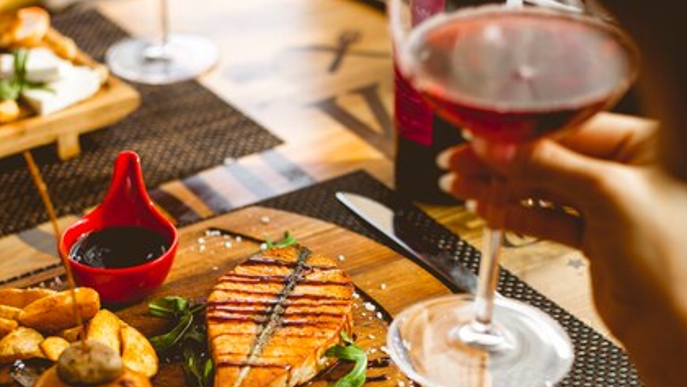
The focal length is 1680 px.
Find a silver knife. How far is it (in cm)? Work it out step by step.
Location: (408, 244)
Edge pixels: (336, 193), (475, 291)
Span in the image = √((475 - 336)² + (291 - 193)²) = 170 px
Physical span ≈ 12.0 cm
Depth = focal length × physical span / span in the image = 1680 × 12.0 / 170 = 118.6 cm
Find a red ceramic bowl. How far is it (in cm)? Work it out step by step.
Location: (123, 213)
Edge pixels: (116, 302), (131, 152)
Span in the image = √((131 - 116)² + (302 - 152)²) = 151 px
Physical span ≈ 10.1 cm
Depth = focal length × physical span / span in the image = 1680 × 10.1 / 151 = 112.4 cm
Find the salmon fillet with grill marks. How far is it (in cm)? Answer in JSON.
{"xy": [273, 330], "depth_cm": 104.3}
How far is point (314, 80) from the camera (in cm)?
153.9
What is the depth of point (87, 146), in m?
1.41
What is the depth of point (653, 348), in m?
0.95
